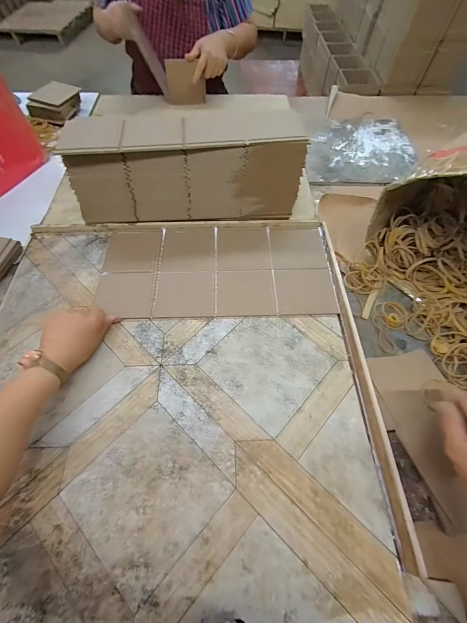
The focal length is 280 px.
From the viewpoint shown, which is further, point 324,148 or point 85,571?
point 324,148

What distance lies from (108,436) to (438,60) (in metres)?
1.294

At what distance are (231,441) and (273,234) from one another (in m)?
0.407

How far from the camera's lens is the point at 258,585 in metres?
0.313

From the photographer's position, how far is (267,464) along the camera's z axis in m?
0.375

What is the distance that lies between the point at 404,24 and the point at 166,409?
46.26 inches

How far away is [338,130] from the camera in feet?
2.641

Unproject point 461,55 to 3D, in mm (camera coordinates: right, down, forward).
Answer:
(681, -764, 842)

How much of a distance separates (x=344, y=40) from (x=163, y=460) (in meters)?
1.545

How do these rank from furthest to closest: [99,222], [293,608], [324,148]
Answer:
[324,148] → [99,222] → [293,608]

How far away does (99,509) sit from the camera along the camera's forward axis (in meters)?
0.352

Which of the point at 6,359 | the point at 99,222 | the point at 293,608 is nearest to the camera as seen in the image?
the point at 293,608

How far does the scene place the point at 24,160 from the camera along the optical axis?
703 mm

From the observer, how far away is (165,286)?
529 millimetres

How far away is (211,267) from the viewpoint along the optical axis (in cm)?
55.0

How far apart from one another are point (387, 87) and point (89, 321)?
1.128 meters

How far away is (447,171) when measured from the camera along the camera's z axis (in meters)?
0.383

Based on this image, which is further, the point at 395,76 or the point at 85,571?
the point at 395,76

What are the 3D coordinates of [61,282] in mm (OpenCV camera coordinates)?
(-325, -55, 532)

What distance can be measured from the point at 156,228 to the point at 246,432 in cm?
44.1

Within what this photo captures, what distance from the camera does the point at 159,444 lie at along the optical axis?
1.276 feet

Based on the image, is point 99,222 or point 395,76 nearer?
point 99,222

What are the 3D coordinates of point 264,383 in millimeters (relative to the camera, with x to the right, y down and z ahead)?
(48, 110, 435)
